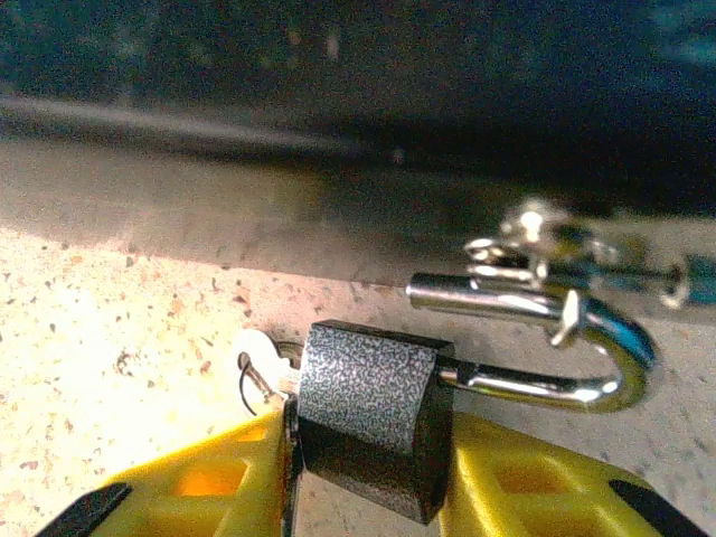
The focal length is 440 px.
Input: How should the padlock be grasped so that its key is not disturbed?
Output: Grip it by the flat sides of its body, keeping clear of the key.
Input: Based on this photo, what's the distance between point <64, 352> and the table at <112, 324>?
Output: 1.5 centimetres
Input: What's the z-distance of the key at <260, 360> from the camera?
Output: 10.8 centimetres
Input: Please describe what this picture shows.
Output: The picture shows yellow gripper fingers around an open padlock with a key in it, above a speckled beige surface, with small metal rings near the shackle and a dark object in the background.
